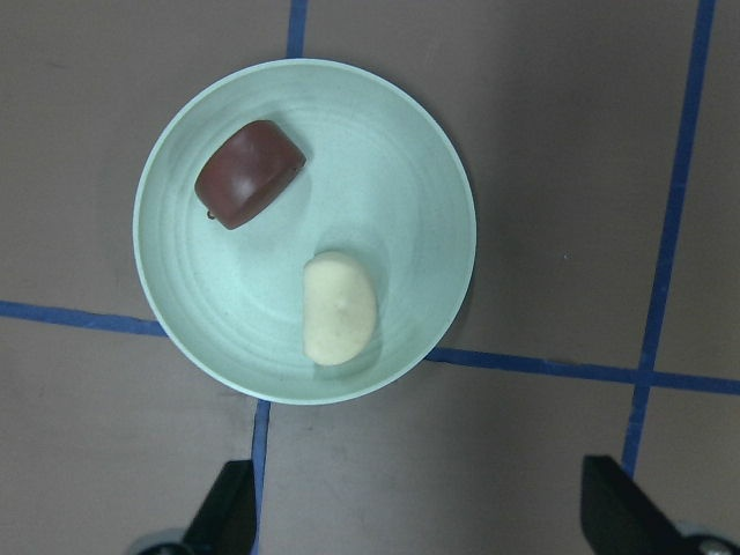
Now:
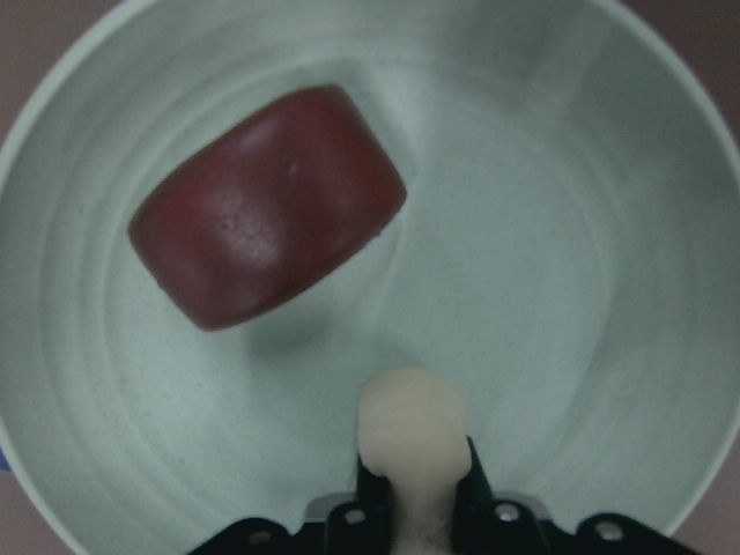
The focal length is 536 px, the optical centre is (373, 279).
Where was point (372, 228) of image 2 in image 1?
[287, 170]
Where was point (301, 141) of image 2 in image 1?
[254, 139]
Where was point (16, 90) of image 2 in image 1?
[143, 147]
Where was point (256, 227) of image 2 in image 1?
[241, 172]
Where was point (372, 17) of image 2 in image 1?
[282, 93]
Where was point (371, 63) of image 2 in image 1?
[286, 111]
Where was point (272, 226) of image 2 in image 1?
[247, 170]
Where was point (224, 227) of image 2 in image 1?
[229, 174]
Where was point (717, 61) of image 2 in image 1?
[438, 86]
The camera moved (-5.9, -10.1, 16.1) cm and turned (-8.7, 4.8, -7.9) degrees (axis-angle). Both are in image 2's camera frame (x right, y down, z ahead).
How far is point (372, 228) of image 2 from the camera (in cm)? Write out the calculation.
In image 1: (287, 170)
Lens distortion: small
Corrected for the turn = (287, 170) rotated by (8.7, -4.8, 7.9) degrees = (258, 65)
Parallax in y = 65 - 228 = -163 px
Pixels from centre = 65 - 279 = -214 px
Depth = (focal length * move down - pixels from centre * move ahead) / parallax = (536 * (-10.1) - (-214) * 16.1) / (-163) = (-5413.6 - (-3445.4)) / (-163) = -1968.2 / (-163) = 12.1 cm
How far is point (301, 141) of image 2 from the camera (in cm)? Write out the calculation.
In image 1: (254, 139)
Lens distortion: small
Corrected for the turn = (254, 139) rotated by (8.7, -4.8, 7.9) degrees = (226, 24)
Parallax in y = 24 - 141 = -117 px
Pixels from centre = 24 - 279 = -255 px
Depth = (focal length * move down - pixels from centre * move ahead) / parallax = (536 * (-10.1) - (-255) * 16.1) / (-117) = (-5413.6 - (-4105.5)) / (-117) = -1308.1 / (-117) = 11.2 cm
